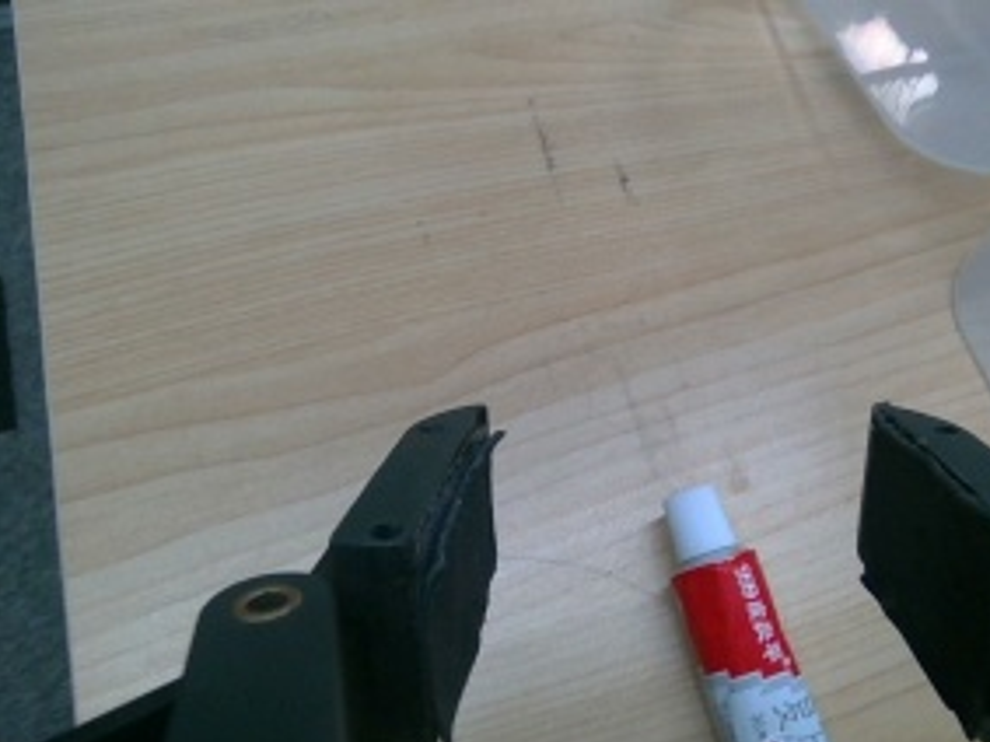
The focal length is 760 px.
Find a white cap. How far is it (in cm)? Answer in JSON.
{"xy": [697, 523], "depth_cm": 18.2}
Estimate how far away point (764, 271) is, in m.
0.23
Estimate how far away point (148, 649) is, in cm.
17.8
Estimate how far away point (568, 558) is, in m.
0.19
